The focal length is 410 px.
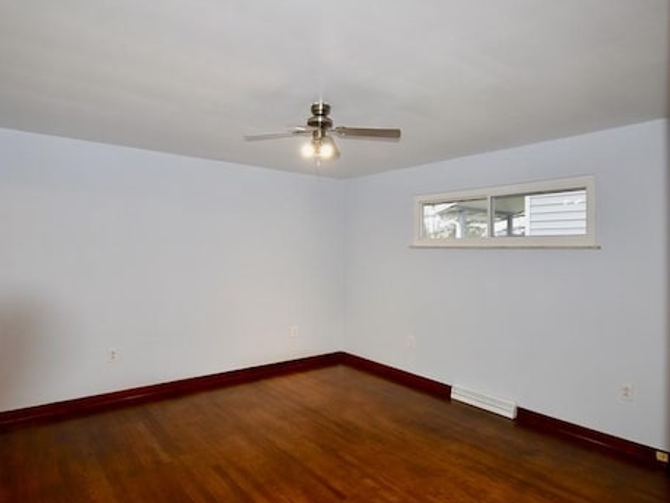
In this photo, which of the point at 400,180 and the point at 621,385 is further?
the point at 400,180

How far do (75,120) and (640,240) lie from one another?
4.03m

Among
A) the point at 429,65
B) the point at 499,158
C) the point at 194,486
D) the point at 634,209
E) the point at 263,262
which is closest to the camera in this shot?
the point at 429,65

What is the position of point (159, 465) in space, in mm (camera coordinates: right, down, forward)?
(-1130, 1369, 2614)

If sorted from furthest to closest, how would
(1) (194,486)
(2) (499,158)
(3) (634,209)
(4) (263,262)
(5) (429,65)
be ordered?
(4) (263,262) → (2) (499,158) → (3) (634,209) → (1) (194,486) → (5) (429,65)

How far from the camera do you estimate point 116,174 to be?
3.49m

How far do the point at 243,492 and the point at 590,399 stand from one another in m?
2.55

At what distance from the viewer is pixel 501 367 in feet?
12.0

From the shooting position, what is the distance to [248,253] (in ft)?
14.3

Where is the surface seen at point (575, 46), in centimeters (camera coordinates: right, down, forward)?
(105, -90, 183)

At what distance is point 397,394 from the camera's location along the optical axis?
4.09m

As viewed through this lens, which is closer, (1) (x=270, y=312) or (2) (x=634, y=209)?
(2) (x=634, y=209)

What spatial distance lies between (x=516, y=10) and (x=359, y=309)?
3.82 meters

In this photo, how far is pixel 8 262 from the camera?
118 inches

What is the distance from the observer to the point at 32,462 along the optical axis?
256 cm

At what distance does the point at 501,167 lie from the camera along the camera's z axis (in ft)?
12.1

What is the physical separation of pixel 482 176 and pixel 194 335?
312cm

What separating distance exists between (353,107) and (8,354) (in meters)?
3.14

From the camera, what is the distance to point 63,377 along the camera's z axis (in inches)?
129

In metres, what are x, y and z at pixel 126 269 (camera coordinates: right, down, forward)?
(-1.87, 0.16, 3.56)

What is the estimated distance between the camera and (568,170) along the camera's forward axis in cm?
327

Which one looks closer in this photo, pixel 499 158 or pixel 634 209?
pixel 634 209

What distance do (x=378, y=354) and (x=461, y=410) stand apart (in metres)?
1.21
